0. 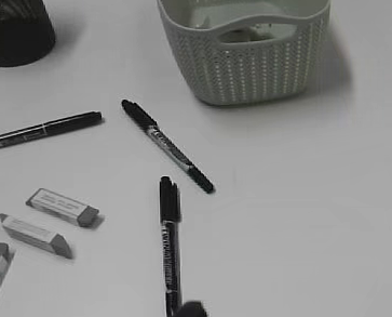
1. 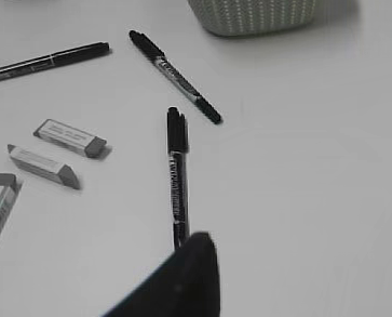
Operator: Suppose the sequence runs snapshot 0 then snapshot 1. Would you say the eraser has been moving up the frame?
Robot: Yes
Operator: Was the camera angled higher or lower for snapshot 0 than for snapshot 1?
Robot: Higher
